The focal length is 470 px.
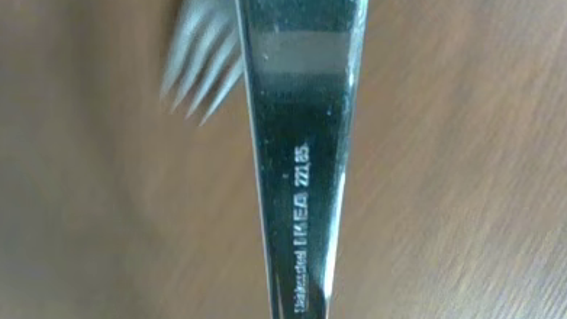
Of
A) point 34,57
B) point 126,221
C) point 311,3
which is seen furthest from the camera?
point 126,221

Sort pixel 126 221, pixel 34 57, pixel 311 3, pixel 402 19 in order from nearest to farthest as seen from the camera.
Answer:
1. pixel 311 3
2. pixel 402 19
3. pixel 34 57
4. pixel 126 221

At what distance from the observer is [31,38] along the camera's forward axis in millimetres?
173

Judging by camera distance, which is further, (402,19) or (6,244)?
(6,244)

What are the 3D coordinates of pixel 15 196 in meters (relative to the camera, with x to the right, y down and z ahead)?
(-0.115, 0.016, 0.204)

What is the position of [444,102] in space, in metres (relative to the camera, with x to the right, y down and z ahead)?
(0.054, -0.019, 0.158)

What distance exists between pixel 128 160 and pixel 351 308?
11.1 cm

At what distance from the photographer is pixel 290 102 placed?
0.07 metres

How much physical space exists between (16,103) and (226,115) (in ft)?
0.28

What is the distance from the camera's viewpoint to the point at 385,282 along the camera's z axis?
191mm

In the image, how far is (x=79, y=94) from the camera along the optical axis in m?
0.18

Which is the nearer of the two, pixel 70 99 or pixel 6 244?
pixel 70 99

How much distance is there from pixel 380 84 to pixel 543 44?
5.1cm

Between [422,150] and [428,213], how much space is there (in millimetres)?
26

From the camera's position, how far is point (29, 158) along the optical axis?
0.639 feet

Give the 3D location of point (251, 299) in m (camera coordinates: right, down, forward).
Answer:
(-0.014, 0.062, 0.206)

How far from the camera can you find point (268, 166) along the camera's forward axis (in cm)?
7.0

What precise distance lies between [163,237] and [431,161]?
0.11 m

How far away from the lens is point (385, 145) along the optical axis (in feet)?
0.55

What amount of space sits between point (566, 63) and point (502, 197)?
0.164ft

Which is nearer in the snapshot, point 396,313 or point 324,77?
point 324,77

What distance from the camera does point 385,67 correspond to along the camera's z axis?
0.16m

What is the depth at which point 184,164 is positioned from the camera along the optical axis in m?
0.18
